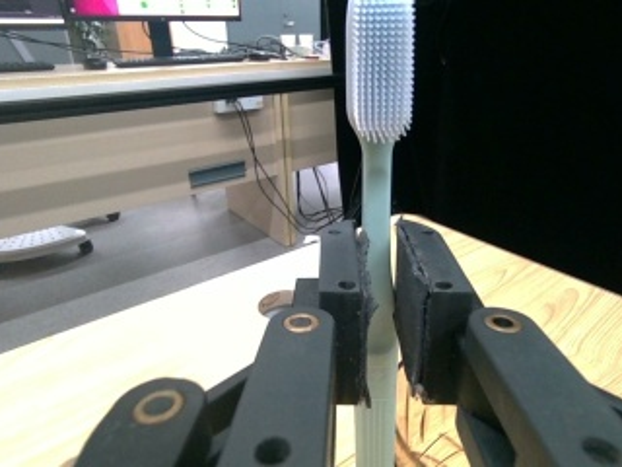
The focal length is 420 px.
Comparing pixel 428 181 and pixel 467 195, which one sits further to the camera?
pixel 428 181

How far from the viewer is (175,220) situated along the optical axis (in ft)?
6.856

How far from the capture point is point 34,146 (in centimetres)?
119.5

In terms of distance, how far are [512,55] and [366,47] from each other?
1101mm

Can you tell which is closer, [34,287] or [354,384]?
[354,384]

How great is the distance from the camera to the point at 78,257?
70.24 inches

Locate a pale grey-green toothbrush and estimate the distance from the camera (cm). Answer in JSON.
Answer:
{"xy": [380, 195], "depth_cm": 9.5}

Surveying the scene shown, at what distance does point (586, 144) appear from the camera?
2.902 ft

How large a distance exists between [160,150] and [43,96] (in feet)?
1.528

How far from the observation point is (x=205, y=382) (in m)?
0.310

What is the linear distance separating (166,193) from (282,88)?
1.781ft

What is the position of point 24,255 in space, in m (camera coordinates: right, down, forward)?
(-1.095, 0.086, 1.668)

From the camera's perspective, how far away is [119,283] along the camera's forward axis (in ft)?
5.210

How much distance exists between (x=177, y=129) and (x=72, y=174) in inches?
13.10

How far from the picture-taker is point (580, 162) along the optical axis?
904mm

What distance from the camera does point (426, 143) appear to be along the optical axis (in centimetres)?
132.1

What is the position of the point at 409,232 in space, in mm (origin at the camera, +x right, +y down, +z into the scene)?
(23, 0, 100)
